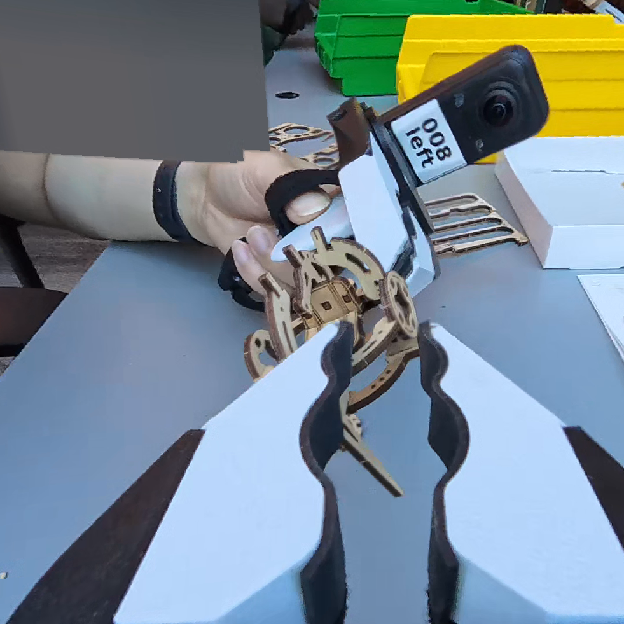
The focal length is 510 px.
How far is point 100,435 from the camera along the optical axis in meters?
0.27

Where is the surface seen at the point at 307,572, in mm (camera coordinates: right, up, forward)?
(0, -36, 67)

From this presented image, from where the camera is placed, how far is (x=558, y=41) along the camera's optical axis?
2.024 ft

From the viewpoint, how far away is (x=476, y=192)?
0.47m

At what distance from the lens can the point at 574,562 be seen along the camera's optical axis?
0.202 ft

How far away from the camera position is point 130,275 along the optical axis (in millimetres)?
392

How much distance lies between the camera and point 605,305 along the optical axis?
0.31 meters

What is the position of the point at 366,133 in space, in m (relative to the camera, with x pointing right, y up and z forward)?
(0.025, 0.071, 0.217)

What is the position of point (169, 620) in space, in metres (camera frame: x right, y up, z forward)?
(-0.017, -0.039, 0.063)

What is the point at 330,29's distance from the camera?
91.5cm

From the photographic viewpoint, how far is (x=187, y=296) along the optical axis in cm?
36.3

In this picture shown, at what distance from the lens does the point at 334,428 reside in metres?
0.10
